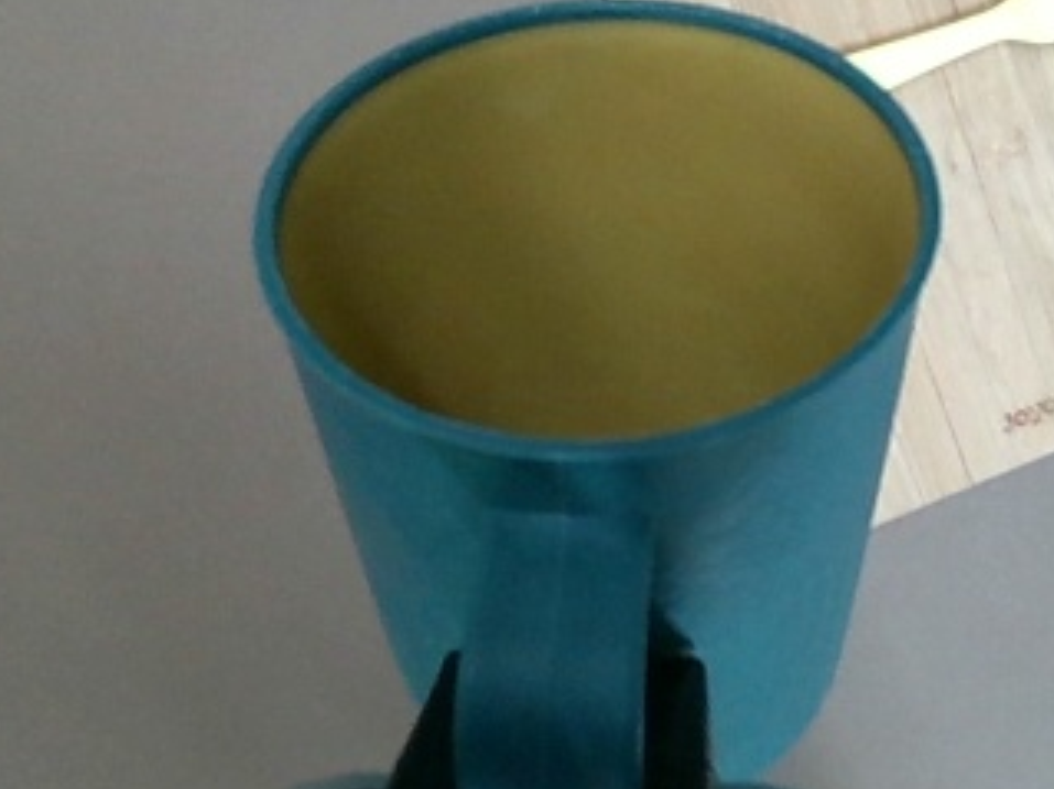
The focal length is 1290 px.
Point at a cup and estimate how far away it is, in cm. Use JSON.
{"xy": [599, 249], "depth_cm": 20.6}
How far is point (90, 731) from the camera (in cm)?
58.9
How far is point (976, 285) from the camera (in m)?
0.54
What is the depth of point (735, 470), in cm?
13.2
